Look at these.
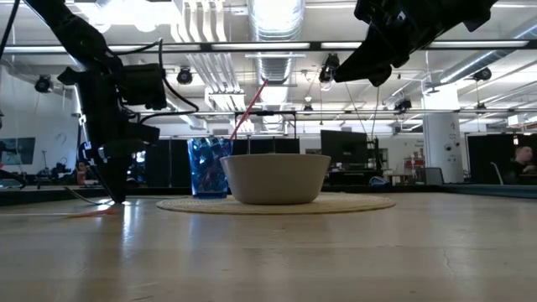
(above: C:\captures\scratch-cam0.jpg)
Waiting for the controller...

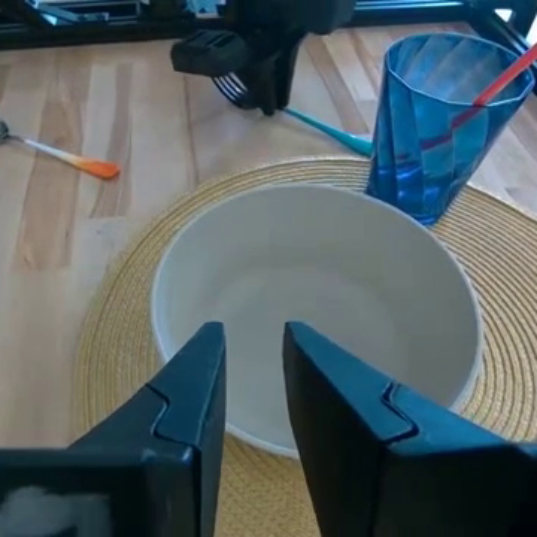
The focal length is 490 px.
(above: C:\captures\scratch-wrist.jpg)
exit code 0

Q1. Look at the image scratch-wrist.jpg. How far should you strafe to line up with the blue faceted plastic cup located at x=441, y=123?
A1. Approximately 0.125 m right.

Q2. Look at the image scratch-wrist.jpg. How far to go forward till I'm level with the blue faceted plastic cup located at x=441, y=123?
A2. It's 0.208 m.

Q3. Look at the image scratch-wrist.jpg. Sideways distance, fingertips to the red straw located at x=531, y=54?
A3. Best guess: 0.136 m right.

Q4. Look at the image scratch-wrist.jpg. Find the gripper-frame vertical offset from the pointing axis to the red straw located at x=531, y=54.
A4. Estimate: 0.069 m up.

